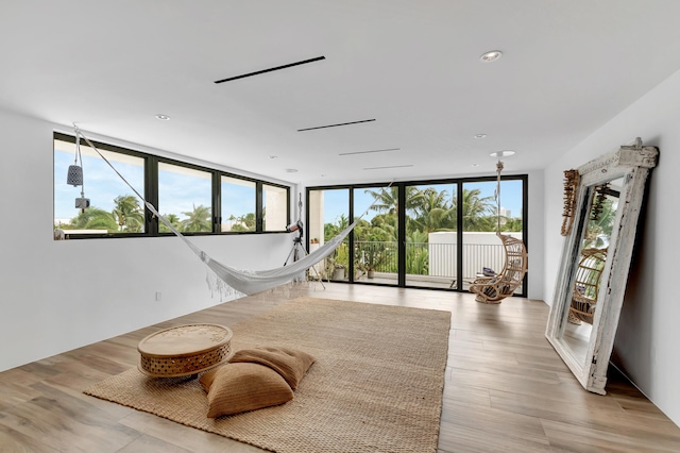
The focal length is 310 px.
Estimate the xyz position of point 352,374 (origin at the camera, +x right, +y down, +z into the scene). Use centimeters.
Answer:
(10, 116, 242)

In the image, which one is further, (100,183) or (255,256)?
(255,256)

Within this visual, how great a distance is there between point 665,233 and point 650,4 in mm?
1394

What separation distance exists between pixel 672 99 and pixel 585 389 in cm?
196

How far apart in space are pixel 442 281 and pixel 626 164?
4120 millimetres

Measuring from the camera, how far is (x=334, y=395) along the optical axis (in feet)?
7.00

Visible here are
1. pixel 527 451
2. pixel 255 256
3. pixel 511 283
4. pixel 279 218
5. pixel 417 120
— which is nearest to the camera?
pixel 527 451

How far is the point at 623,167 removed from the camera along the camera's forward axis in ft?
7.20

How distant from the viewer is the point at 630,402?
6.64 ft

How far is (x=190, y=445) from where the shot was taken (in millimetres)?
1657

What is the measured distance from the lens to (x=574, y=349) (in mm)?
2586

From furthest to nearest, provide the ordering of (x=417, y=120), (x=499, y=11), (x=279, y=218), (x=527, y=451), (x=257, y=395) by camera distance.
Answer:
(x=279, y=218), (x=417, y=120), (x=257, y=395), (x=527, y=451), (x=499, y=11)

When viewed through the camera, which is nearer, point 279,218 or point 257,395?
point 257,395

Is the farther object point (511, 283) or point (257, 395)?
point (511, 283)

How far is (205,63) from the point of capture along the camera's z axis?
1.72 meters

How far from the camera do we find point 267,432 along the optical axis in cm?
174

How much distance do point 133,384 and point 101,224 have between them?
182 cm

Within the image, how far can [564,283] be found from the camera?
301cm

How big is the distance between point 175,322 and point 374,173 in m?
3.68

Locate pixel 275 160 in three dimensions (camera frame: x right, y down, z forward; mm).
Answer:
(-882, -911, 4266)

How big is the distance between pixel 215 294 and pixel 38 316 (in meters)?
2.05

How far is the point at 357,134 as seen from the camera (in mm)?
3072

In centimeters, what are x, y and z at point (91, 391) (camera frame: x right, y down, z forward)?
(-170, 113, 213)
